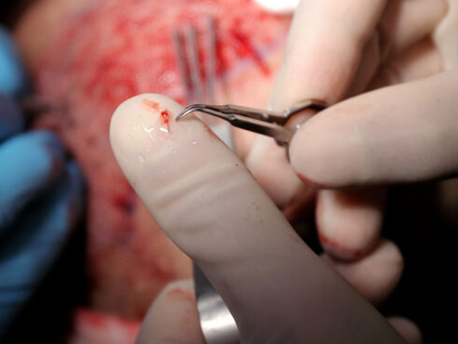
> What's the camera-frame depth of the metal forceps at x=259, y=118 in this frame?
Approximately 13.5 centimeters
